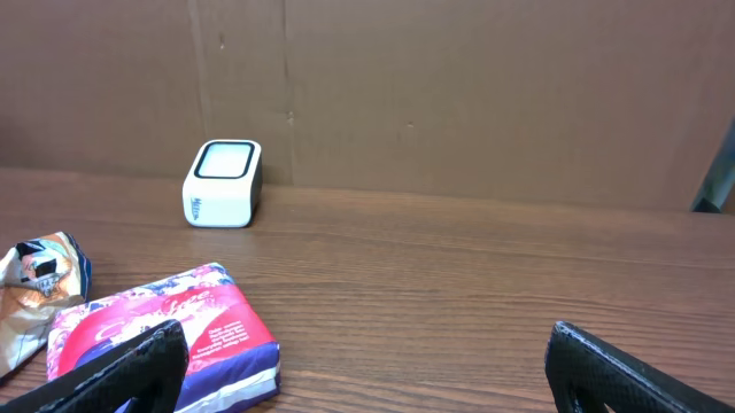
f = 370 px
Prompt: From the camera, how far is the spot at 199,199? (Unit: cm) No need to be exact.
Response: Around 49 centimetres.

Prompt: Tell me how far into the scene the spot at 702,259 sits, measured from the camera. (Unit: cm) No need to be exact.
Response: Around 48 centimetres.

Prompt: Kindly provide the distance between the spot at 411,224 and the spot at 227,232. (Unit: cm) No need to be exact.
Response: Around 25 centimetres.

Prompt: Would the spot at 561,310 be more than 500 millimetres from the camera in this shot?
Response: Nope.

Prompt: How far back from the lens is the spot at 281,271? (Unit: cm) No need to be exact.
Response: Around 43 centimetres.

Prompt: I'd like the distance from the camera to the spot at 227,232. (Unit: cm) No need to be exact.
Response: Around 50 centimetres.

